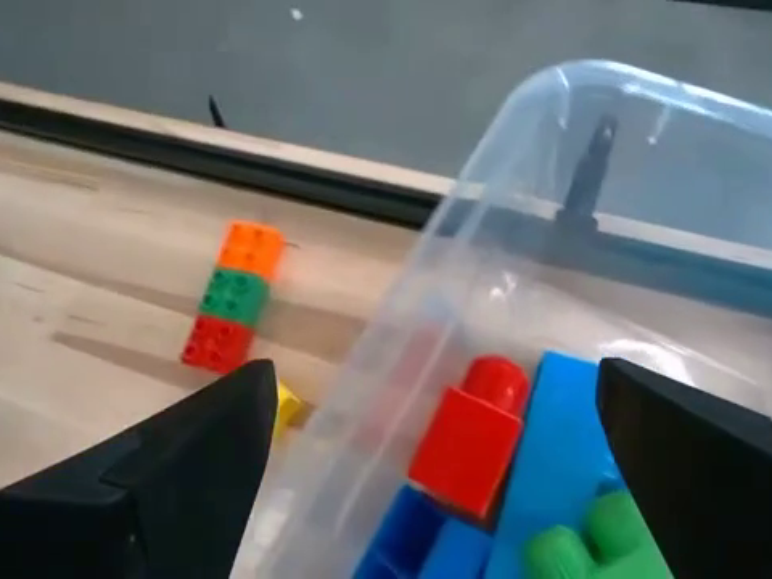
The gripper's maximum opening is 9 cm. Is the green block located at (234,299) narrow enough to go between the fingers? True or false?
true
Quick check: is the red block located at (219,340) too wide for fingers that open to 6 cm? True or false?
false
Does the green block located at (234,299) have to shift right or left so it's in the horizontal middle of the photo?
right
